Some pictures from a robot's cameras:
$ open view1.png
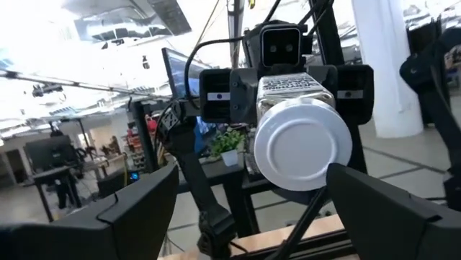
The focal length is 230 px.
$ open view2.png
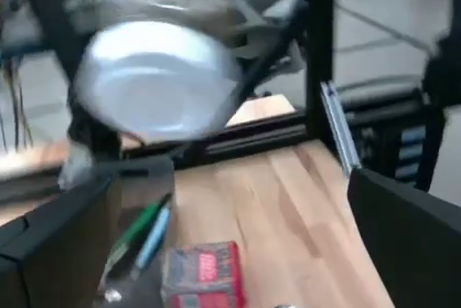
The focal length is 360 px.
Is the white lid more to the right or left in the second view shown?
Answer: Left.
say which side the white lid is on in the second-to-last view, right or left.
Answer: Right.
